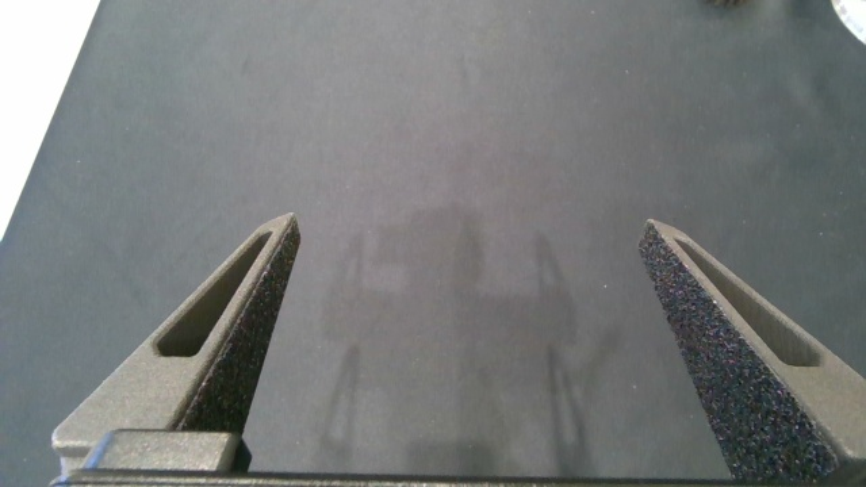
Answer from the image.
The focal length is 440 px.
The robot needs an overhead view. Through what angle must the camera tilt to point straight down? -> about 23°
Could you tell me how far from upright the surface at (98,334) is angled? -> about 90°
